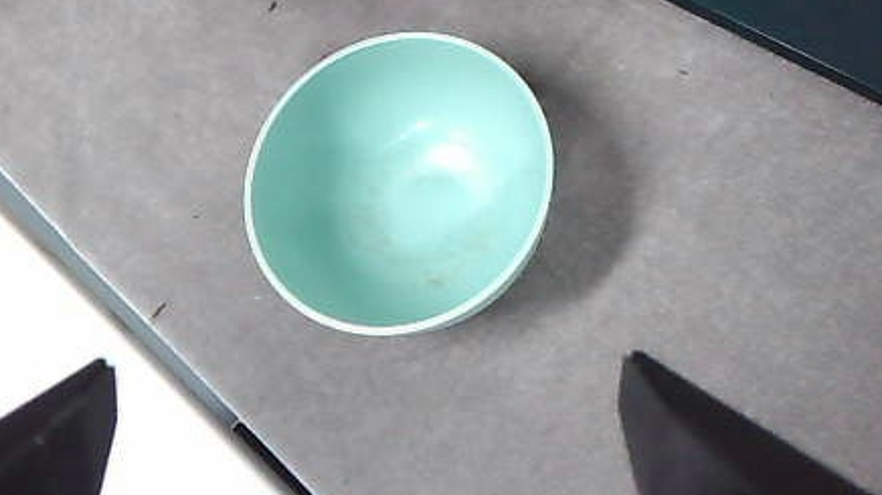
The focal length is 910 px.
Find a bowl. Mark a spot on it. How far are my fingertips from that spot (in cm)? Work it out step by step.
Where the fingertips would meet: at (375, 385), depth ≈ 12.3 cm
Bowl: at (399, 180), depth ≈ 39.2 cm
Forward = object depth - fingertip depth = 39.2 - 12.3 = 26.9 cm
Right of the fingertips ≈ 1.2 cm
Down from the fingertips ≈ -2.4 cm
Distance = sqrt(forward^2 + right^2 + down^2) = sqrt(26.9^2 + 1.2^2 + (-2.4)^2) = 27.0 cm
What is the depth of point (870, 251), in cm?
32.7
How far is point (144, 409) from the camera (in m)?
0.395
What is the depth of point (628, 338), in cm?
34.4
